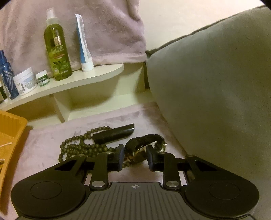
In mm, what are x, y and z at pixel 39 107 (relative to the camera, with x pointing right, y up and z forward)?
(-293, 32, 316)

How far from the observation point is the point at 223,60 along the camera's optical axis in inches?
4.07

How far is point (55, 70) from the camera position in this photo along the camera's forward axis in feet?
0.747

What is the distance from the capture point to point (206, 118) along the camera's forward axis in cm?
13.6

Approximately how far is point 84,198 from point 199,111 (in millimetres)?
150

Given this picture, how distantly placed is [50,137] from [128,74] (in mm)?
250

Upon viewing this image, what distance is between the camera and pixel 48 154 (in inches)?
7.91

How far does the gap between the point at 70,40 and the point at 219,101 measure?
30.8 centimetres

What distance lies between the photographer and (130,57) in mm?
277

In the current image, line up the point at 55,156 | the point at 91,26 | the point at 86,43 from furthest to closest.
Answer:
the point at 86,43
the point at 91,26
the point at 55,156

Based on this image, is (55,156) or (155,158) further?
(55,156)

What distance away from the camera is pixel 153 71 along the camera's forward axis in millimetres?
250

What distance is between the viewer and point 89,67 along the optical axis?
0.834 feet

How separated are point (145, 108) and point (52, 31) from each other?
27.3cm

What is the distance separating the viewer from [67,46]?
0.232 m

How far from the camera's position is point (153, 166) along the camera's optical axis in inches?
3.46

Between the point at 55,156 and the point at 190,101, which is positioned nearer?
the point at 190,101

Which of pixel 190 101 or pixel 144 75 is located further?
pixel 144 75

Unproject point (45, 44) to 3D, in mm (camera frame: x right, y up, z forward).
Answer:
(-218, 178, 215)

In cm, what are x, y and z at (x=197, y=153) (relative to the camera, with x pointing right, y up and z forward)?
(8.7, -5.0, 15.6)

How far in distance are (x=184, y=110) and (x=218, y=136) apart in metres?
0.065

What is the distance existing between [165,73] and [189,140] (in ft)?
0.382

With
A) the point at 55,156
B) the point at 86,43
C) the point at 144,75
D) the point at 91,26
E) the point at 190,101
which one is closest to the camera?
the point at 190,101
